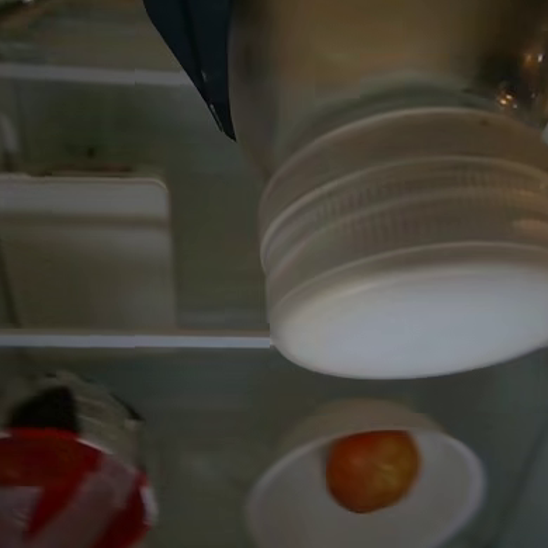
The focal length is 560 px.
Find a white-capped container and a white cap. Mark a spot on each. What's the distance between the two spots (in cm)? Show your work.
White-capped container: at (291, 506), depth: about 33.6 cm
White cap: at (422, 245), depth: about 5.8 cm
Offset across the image: about 17.0 cm
Depth offset = 33.6 - 5.8 = 27.8 cm
Straight-line distance = sqrt(offset across the image^2 + depth offset^2) = sqrt(17.0^2 + 27.8^2) = 32.6 cm
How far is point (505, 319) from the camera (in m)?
0.07
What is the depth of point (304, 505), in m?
0.34
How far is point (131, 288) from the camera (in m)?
0.47
